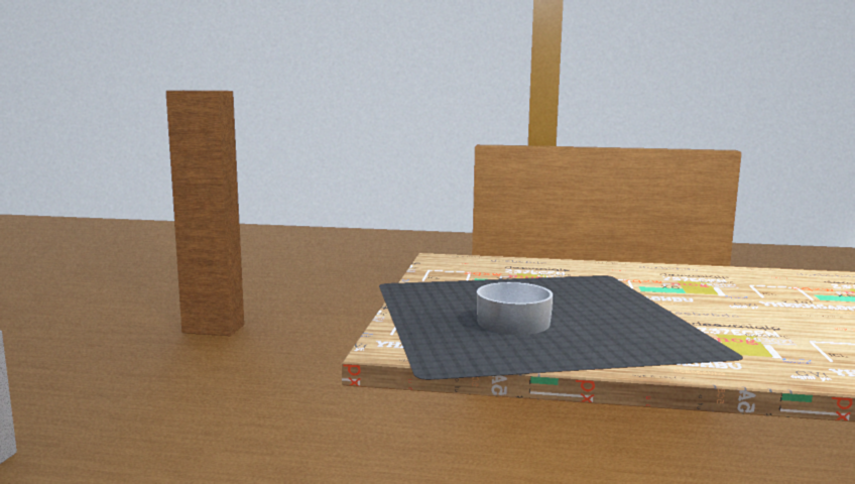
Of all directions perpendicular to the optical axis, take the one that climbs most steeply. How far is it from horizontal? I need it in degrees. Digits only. 78
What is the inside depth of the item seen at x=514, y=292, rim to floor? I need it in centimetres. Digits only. 3.8
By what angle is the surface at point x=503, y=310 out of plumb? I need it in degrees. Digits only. 1
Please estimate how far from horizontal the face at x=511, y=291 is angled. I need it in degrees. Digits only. 89
